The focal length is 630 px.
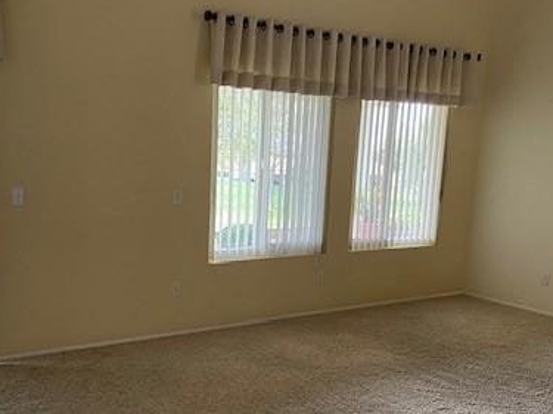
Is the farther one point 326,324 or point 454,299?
point 454,299

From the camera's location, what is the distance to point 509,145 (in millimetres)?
5791

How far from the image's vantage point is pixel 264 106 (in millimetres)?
4634

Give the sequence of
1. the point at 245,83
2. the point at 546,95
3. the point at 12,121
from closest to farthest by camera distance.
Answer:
the point at 12,121
the point at 245,83
the point at 546,95

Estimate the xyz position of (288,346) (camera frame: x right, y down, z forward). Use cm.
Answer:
(8, 96, 429)

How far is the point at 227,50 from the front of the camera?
4.34 metres

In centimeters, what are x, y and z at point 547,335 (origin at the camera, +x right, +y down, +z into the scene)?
(208, 99, 484)

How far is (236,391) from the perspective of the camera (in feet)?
11.4

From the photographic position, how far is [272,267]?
16.0ft

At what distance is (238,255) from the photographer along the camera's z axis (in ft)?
15.5

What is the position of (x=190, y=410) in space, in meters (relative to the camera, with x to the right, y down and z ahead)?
(-0.44, 1.05, 3.18)

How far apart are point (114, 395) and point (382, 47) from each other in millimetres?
3341

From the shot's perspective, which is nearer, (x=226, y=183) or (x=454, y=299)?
(x=226, y=183)

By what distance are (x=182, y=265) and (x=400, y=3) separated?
274cm

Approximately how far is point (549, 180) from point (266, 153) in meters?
2.52

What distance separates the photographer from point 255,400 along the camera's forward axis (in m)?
3.36

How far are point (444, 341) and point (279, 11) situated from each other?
265cm

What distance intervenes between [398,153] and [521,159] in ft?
3.69

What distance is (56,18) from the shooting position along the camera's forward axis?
3.78 metres

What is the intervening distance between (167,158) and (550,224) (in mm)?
3325

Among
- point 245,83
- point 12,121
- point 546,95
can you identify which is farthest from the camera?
point 546,95

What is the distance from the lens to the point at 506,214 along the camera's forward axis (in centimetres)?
581

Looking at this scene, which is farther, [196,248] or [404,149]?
[404,149]
